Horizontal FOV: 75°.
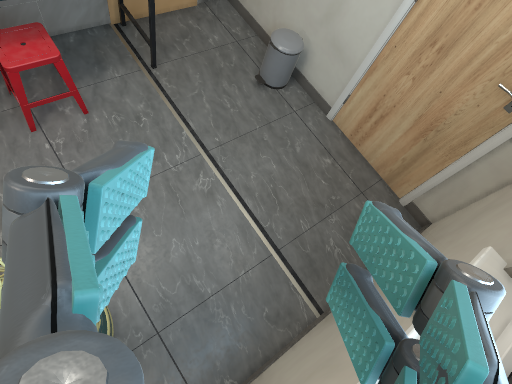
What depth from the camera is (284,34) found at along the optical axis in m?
2.329

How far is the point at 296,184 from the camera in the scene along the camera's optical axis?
7.435ft

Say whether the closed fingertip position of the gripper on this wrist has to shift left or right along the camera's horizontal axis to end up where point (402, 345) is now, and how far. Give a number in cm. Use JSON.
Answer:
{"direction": "right", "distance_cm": 4.8}

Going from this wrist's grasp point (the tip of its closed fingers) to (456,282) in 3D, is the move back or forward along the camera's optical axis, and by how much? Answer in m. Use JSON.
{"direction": "back", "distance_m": 0.043}

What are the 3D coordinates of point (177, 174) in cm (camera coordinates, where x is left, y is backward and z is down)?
(49.3, -208.2, -11.0)

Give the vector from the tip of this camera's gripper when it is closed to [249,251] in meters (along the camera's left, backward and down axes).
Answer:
(0.036, -1.847, 0.335)

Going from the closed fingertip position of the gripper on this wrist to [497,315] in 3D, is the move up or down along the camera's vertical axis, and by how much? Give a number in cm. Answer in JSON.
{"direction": "down", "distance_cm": 28.4}

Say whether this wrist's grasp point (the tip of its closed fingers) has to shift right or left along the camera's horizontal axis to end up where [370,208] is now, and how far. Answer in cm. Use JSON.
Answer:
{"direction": "right", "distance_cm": 4.8}

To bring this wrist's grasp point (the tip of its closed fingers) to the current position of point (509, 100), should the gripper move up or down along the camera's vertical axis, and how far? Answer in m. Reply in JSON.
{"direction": "up", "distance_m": 0.463}

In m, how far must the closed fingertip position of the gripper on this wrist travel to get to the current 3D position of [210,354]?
1.767

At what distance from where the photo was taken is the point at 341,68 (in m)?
2.311

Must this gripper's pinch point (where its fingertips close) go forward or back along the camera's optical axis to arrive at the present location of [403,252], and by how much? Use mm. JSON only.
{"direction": "back", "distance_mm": 25}

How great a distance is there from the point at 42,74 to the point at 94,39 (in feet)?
1.529

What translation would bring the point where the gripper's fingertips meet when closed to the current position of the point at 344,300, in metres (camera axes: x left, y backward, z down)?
(-0.038, -0.006, 0.024)

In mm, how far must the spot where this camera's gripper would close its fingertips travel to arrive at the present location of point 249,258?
1866

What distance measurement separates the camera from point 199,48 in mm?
2610

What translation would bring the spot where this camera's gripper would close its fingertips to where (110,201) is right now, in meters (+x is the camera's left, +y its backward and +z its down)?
(0.037, 0.038, -0.017)

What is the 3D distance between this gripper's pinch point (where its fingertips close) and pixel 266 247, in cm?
191.2

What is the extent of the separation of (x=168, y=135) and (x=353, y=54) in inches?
52.43

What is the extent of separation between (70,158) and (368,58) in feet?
6.310
